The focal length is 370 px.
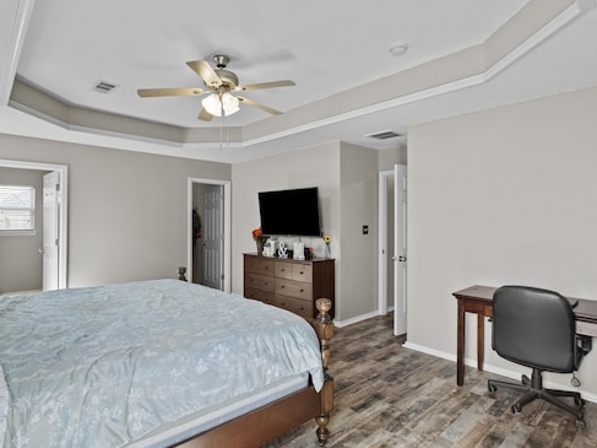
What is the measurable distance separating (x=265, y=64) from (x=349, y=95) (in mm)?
1038

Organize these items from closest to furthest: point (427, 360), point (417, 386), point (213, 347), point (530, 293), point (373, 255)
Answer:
point (213, 347) < point (530, 293) < point (417, 386) < point (427, 360) < point (373, 255)

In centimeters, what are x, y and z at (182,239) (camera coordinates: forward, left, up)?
(583, 187, -26)

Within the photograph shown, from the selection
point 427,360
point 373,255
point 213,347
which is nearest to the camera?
point 213,347

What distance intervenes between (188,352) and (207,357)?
105 millimetres

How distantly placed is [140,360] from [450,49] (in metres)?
3.02

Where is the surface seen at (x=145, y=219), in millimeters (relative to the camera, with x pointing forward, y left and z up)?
(5431, 2304, 73)

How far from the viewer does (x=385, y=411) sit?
270cm

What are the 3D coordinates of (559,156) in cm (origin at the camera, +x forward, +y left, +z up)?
(313, -212, 55)

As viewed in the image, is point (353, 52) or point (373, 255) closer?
point (353, 52)

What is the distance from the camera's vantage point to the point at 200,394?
1.74 meters

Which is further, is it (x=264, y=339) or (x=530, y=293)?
(x=530, y=293)

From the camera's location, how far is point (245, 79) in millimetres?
3418

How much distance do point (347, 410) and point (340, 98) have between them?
2900mm

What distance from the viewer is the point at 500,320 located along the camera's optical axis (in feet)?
9.17

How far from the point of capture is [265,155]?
226 inches

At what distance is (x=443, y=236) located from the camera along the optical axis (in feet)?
12.7

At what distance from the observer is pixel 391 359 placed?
3751mm

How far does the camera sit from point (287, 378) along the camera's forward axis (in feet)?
7.01

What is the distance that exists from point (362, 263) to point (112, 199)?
143 inches

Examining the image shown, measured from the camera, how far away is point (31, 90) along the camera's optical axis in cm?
351

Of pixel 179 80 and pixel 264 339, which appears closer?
pixel 264 339

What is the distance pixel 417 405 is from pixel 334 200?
8.84ft
